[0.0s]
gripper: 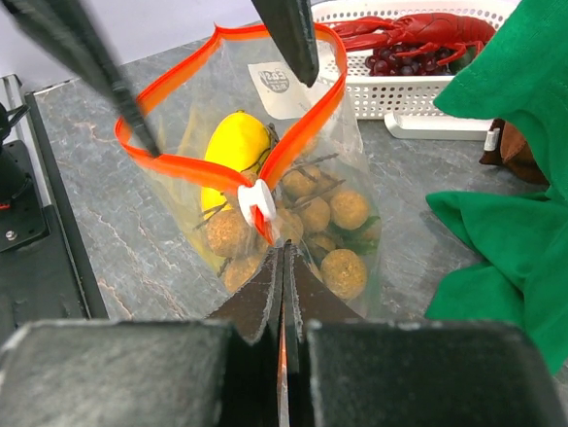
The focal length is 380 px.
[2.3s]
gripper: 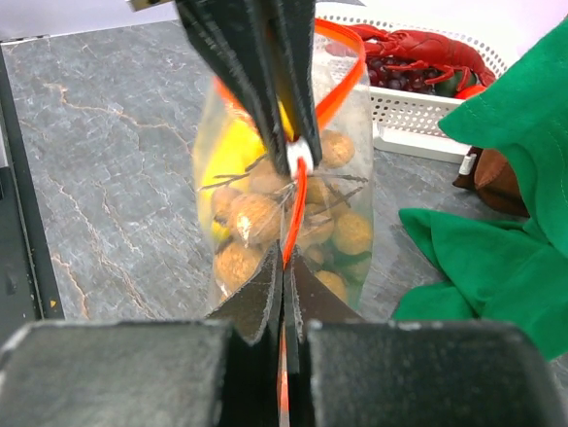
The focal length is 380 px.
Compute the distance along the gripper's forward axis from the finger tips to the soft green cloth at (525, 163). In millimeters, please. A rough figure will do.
64 millimetres
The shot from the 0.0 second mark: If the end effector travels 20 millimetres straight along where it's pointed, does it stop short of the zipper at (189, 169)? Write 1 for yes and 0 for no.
1
